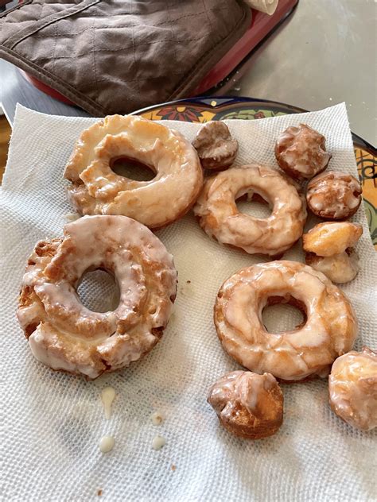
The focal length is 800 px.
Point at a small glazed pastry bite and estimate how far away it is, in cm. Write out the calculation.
Position in the image: (248, 403)
Edge pixels: (212, 385), (281, 422)
Apparent size = sqrt((281 - 212)^2 + (422 - 385)^2) = 78 px
Real size: about 4.0 cm
Depth = focal length * real size / apparent size = 800 * 4.0 / 78 = 41.0 cm
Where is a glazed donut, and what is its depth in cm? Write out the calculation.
Position in the image: (87, 327)
Edge pixels: (40, 361), (151, 232)
Apparent size = sqrt((151 - 40)^2 + (361 - 232)^2) = 170 px
Real size: about 9.3 cm
Depth = focal length * real size / apparent size = 800 * 9.3 / 170 = 43.8 cm
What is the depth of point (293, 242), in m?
0.483
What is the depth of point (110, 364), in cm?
42.4
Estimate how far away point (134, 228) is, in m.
0.456
